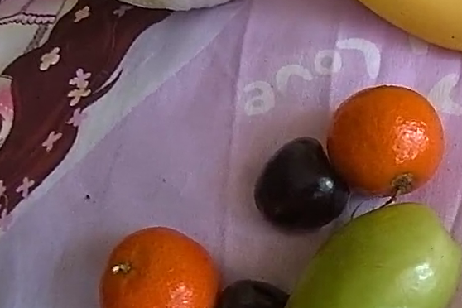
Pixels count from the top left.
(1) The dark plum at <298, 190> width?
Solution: 2.8 cm
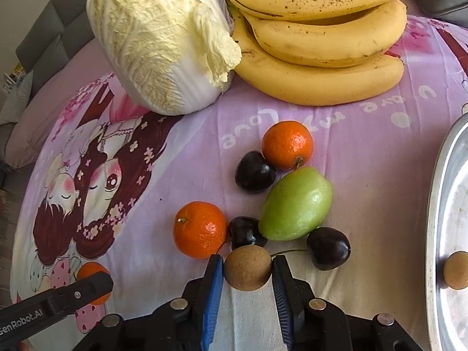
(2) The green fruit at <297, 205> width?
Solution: 3.7 cm
